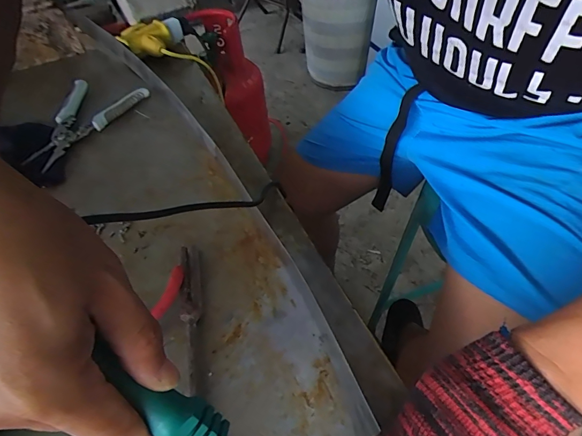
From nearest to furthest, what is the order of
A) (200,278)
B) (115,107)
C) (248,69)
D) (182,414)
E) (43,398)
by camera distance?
(43,398) → (182,414) → (200,278) → (115,107) → (248,69)

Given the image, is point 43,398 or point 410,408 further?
point 410,408

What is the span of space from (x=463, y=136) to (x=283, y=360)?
32.3 cm

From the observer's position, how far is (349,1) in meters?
1.69

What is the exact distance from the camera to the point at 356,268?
1.31 metres

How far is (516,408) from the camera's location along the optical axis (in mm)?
244

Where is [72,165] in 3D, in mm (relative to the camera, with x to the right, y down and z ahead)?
(-286, -69, 537)

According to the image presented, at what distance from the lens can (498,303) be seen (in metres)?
0.34

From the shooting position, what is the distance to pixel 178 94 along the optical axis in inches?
24.64

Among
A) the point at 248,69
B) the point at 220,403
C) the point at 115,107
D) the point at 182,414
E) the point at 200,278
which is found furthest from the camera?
the point at 248,69

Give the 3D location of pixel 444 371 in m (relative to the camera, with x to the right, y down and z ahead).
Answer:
(0.105, 0.105, 0.270)

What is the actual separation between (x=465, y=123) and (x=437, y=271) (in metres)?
0.93

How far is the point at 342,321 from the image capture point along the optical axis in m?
0.37

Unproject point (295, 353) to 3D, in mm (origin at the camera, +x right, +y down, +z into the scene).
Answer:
(4, 118, 350)

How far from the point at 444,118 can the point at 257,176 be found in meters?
0.23

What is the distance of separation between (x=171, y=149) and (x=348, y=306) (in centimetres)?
33.0

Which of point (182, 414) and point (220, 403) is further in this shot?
point (220, 403)

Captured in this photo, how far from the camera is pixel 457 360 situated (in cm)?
27.2

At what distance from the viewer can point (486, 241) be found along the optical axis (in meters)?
0.38

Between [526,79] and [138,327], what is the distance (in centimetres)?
26.9

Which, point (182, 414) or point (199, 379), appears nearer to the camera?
point (182, 414)

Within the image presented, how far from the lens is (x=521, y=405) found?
0.799 ft

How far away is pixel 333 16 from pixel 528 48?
1740 mm
